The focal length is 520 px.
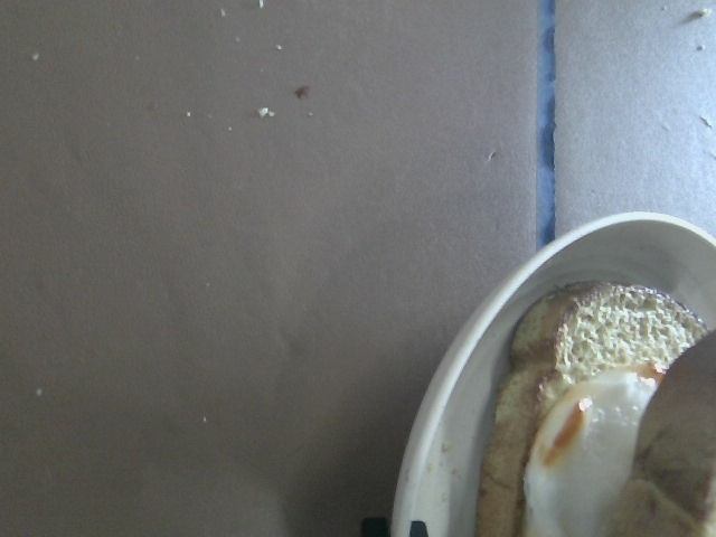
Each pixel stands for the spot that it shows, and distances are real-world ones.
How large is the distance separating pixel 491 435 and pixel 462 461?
0.013m

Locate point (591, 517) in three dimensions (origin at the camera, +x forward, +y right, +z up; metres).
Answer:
(0.146, 0.066, -0.069)

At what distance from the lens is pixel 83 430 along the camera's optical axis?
0.148m

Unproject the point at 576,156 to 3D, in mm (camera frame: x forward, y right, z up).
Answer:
(229, 96, 51)

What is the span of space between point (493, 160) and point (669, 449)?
12.2 centimetres

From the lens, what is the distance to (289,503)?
169mm

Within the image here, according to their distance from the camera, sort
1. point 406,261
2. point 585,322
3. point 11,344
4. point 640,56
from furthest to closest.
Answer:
point 640,56 → point 406,261 → point 585,322 → point 11,344

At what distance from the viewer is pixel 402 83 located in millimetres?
197

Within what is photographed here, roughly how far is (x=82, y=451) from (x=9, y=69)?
111 mm

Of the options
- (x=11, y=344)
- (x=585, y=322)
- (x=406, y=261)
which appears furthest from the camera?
(x=406, y=261)

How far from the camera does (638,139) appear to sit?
0.246 m

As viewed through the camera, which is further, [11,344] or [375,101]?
[375,101]

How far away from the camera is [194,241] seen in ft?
0.537

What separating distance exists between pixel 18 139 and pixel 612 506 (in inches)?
7.73

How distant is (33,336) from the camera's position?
0.145 m

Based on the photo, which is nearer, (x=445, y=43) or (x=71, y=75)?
(x=71, y=75)

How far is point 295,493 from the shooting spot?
0.170m

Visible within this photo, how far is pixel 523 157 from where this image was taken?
0.218 metres

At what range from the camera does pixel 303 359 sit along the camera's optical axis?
6.87 inches

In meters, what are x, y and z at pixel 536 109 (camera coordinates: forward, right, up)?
(0.222, 0.076, 0.069)

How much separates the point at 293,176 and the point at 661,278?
0.151 meters

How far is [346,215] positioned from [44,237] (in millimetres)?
93

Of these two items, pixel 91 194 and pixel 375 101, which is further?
pixel 375 101
